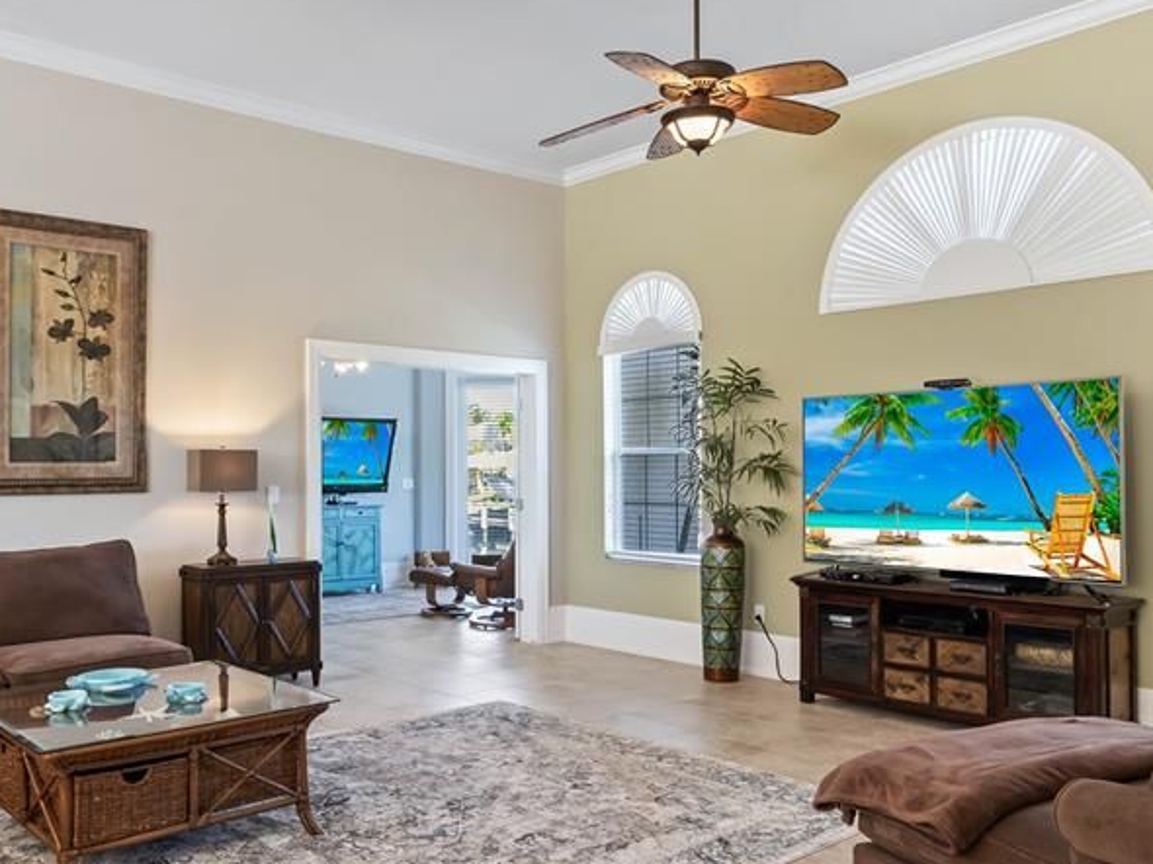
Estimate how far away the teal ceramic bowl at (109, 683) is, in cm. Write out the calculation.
Endpoints: (65, 685), (152, 685)
Physical size ≈ 31.1 cm
Apparent size = 152 - 65 = 87 px
Focal length ≈ 1020 px
Depth = focal length × physical size / apparent size = 1020 × 31.1 / 87 = 364.6 cm
